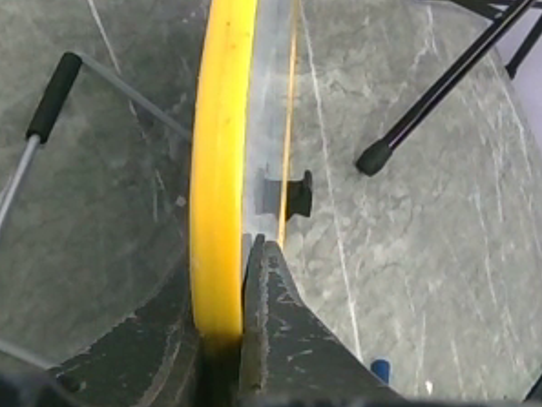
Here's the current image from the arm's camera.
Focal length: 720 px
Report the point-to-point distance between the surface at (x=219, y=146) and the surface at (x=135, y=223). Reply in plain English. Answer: Straight line: 27.2 cm.
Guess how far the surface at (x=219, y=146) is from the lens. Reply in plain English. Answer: 9.8 cm.
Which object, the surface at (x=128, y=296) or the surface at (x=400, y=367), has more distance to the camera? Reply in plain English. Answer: The surface at (x=400, y=367) is further away.
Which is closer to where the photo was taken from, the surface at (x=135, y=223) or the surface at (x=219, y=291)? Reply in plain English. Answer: The surface at (x=219, y=291) is closer to the camera.
